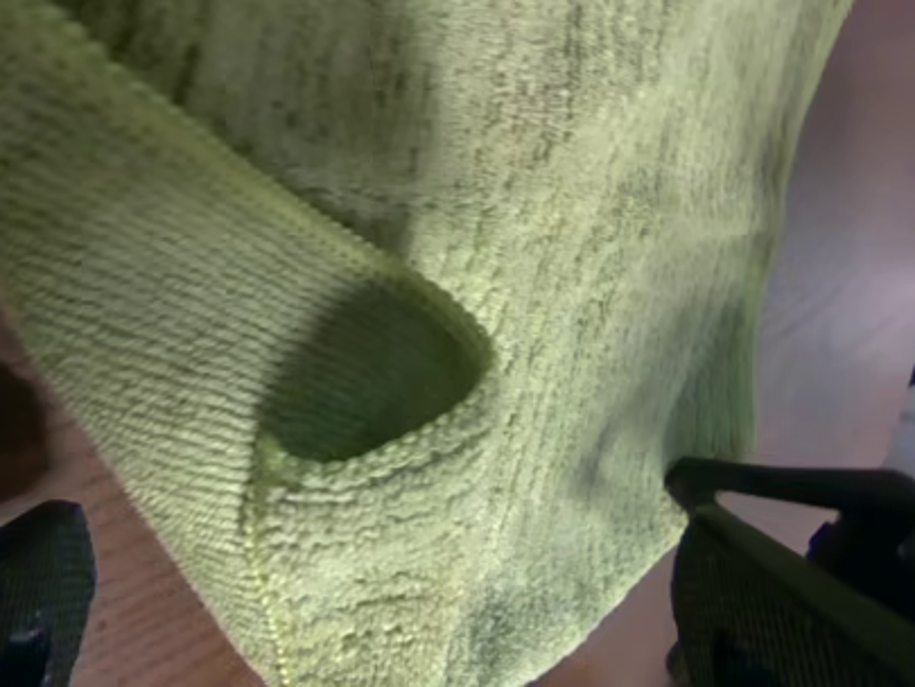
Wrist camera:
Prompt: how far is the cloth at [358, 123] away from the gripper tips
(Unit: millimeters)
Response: The gap is 68 mm.

